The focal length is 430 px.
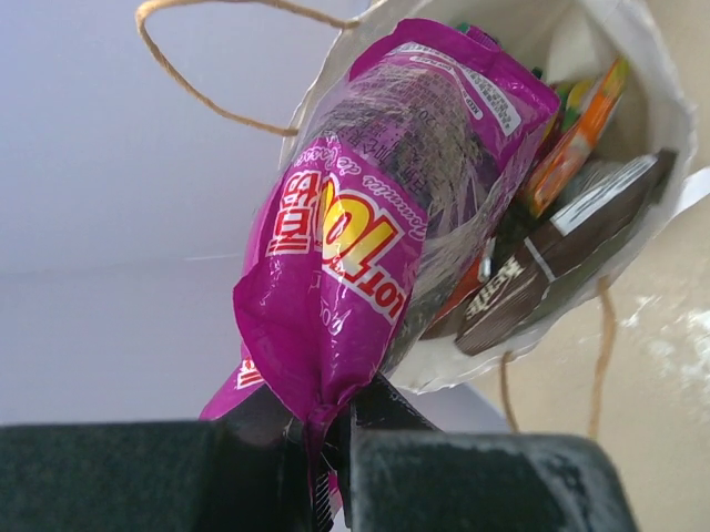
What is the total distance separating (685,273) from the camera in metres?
0.399

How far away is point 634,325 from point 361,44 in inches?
14.99

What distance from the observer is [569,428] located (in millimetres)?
497

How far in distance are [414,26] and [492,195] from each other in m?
0.073

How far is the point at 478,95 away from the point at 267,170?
580mm

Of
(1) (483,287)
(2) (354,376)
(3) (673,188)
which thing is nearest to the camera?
(2) (354,376)

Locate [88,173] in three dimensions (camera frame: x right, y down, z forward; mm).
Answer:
(-330, -117, 517)

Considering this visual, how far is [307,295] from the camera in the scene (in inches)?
3.71

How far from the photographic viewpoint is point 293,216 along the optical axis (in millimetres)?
99

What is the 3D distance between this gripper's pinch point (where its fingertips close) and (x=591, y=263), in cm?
18.3

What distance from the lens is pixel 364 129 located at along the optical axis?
110 millimetres

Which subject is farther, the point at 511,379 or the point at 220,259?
the point at 220,259

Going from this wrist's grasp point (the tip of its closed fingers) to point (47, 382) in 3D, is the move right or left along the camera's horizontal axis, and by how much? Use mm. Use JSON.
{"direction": "left", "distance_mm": 305}

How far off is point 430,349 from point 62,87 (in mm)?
467

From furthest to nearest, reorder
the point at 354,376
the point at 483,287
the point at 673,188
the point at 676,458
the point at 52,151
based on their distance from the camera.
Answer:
the point at 52,151 > the point at 676,458 > the point at 483,287 > the point at 673,188 > the point at 354,376

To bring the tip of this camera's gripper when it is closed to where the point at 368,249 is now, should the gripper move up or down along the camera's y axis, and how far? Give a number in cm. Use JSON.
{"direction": "up", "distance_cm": 2.9}

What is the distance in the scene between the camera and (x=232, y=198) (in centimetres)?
67.4

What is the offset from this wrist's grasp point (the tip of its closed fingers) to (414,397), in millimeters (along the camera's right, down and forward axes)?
(79, 143, 421)

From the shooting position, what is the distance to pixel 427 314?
133mm

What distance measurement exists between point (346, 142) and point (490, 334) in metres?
0.218

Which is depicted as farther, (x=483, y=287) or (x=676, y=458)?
(x=676, y=458)

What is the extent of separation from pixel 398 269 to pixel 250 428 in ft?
0.149

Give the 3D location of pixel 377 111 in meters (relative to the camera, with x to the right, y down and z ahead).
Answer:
(0.005, -0.043, 0.117)

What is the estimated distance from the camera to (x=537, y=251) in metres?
0.282

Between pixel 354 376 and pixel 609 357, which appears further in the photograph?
pixel 609 357

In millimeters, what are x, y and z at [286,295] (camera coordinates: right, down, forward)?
(-16, 6, 93)

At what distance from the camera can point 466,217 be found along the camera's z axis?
0.437 feet
